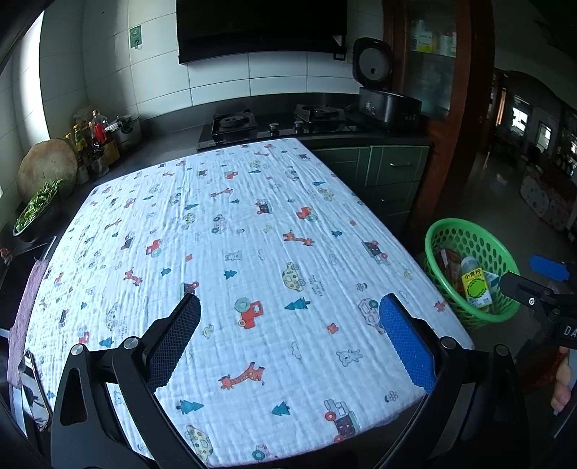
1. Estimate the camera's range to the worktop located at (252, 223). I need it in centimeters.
38.7 centimeters
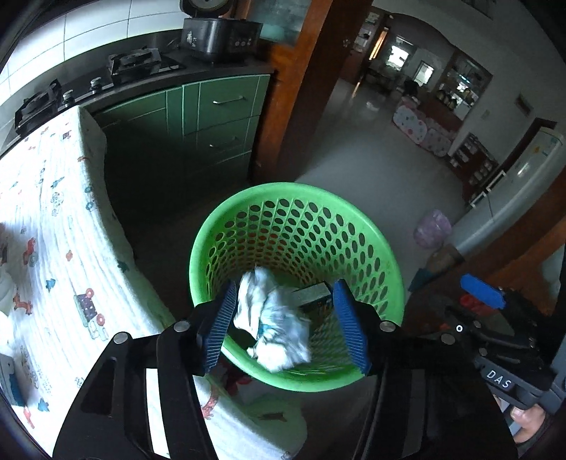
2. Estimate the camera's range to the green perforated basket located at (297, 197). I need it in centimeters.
32.1 centimeters
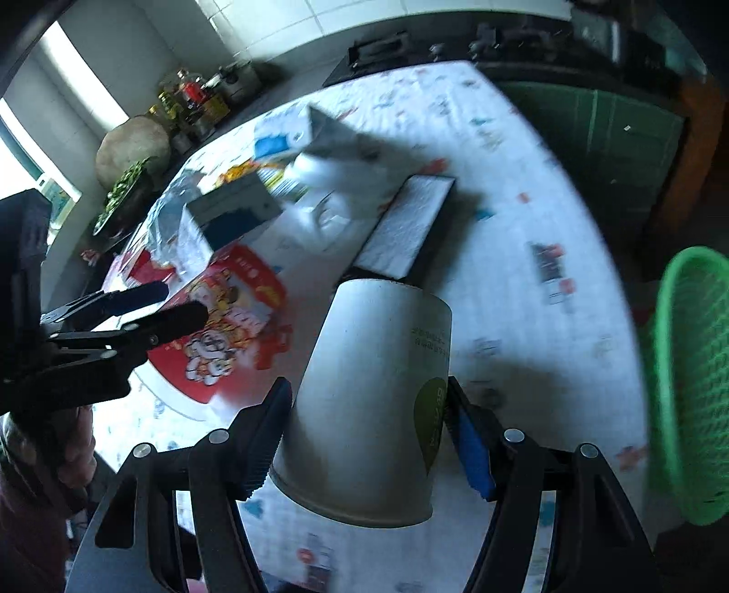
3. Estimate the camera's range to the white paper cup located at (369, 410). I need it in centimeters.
8.8 centimeters
